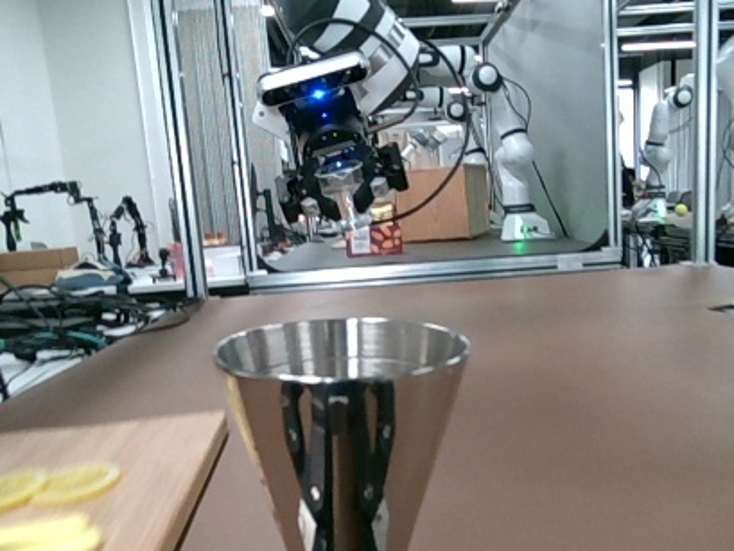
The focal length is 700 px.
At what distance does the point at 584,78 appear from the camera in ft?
8.232

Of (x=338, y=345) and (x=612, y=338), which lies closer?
(x=338, y=345)

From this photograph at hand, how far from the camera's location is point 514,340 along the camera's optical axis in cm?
90.8

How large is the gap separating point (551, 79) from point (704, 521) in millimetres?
2770

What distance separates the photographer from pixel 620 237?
2227mm

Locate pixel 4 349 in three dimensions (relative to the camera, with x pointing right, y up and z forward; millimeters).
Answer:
(-541, -111, 1050)

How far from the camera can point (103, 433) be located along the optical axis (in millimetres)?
577

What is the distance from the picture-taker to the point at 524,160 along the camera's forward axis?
110.89 inches

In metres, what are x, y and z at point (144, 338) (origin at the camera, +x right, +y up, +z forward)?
(-0.369, -0.106, 1.164)

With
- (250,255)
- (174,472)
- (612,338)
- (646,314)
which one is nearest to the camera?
(174,472)

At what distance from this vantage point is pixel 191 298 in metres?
1.589

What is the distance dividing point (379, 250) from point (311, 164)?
6.826 ft

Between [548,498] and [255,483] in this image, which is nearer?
[548,498]

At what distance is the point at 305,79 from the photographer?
726 mm

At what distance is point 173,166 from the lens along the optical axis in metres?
1.589

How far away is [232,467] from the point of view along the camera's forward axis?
1.713 feet

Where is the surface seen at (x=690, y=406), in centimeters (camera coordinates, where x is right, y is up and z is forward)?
(27.6, -11.2, 57.4)

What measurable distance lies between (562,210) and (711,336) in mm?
2099

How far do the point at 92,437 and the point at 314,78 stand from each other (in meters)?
0.405

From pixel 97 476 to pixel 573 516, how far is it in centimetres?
31.3

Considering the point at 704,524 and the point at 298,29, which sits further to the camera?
the point at 298,29

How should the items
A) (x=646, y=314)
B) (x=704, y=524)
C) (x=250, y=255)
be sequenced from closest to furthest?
(x=704, y=524)
(x=646, y=314)
(x=250, y=255)

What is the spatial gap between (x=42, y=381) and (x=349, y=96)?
0.525m
